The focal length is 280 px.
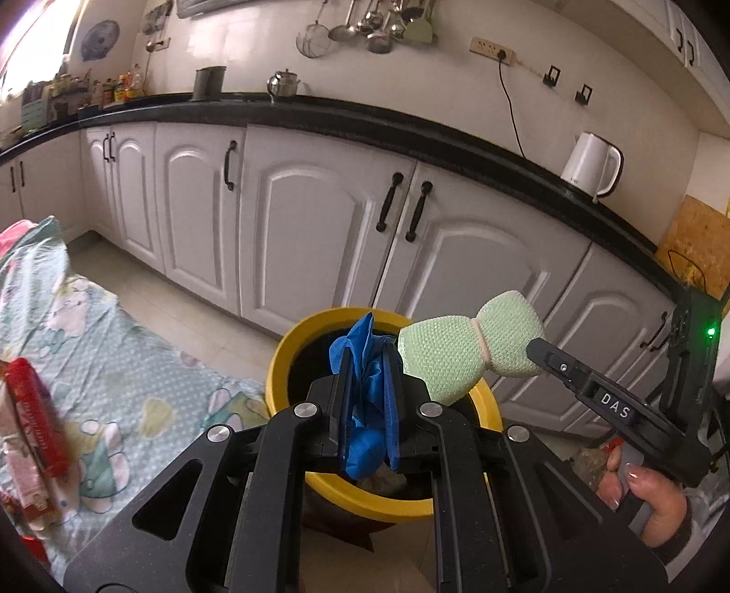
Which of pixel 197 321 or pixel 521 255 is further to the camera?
pixel 197 321

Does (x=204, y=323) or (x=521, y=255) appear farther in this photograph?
(x=204, y=323)

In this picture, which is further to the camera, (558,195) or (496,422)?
(558,195)

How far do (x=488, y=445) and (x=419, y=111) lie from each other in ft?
3.538

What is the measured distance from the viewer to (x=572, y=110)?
0.648m

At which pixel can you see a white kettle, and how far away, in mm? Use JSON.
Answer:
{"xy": [591, 166], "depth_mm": 609}

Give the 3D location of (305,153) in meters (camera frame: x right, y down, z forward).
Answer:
(-0.122, -0.284, 0.522)

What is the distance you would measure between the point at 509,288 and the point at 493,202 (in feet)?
0.618

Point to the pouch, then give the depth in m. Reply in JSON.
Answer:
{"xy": [456, 351], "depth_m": 0.203}

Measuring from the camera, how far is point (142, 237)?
84.1 centimetres

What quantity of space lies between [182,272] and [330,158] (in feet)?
2.301

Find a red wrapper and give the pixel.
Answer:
(36, 419)

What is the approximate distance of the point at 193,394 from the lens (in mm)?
182

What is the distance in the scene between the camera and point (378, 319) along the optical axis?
37.7 cm

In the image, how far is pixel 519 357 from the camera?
0.625 ft

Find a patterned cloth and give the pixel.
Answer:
(114, 365)

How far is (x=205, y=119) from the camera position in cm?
51.9

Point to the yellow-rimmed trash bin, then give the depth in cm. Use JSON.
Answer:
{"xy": [283, 365], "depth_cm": 25.6}

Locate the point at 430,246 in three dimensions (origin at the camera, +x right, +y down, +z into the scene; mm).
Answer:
(134, -89, 550)

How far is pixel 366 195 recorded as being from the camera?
0.537m

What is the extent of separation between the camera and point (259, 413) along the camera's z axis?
7.86 inches

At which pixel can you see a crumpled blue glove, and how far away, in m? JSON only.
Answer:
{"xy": [365, 402], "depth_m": 0.101}

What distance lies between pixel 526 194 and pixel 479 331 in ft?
1.176
